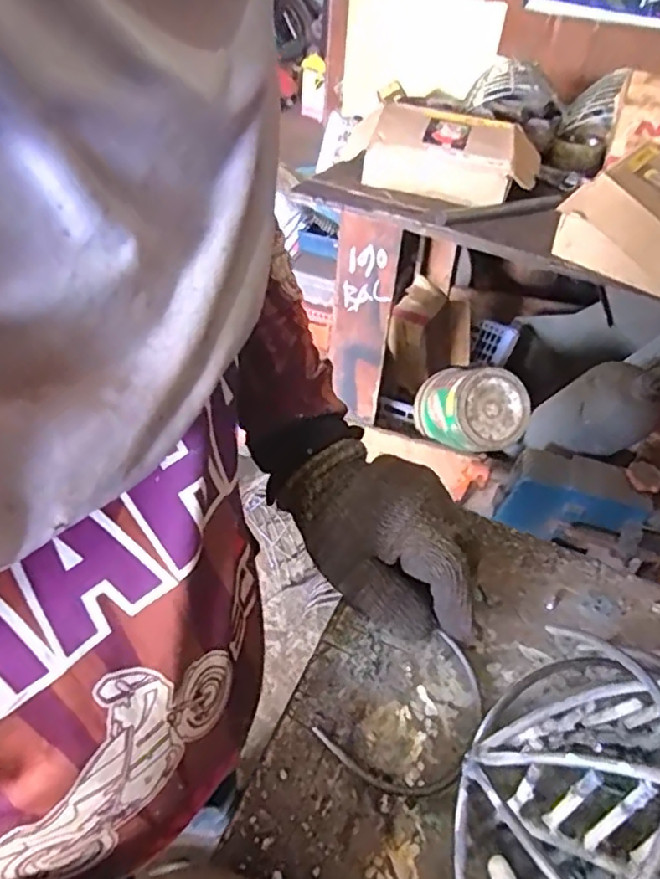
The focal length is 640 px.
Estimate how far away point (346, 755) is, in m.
0.365
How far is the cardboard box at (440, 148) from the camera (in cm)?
120.5
